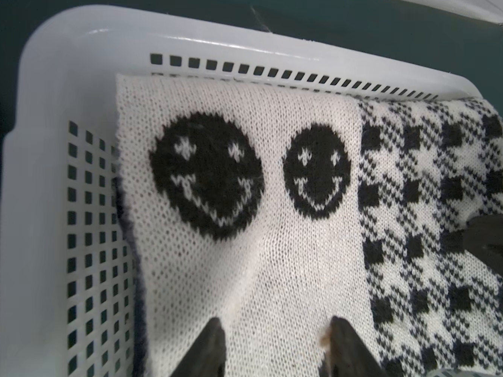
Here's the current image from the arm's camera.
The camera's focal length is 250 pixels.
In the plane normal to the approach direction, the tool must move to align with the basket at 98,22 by 89 millimetres left and 102 millimetres up.
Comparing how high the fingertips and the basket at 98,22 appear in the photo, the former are lower.
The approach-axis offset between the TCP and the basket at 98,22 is 83 millimetres.
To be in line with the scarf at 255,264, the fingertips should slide 16 millimetres left.
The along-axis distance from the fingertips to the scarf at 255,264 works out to 57 millimetres.
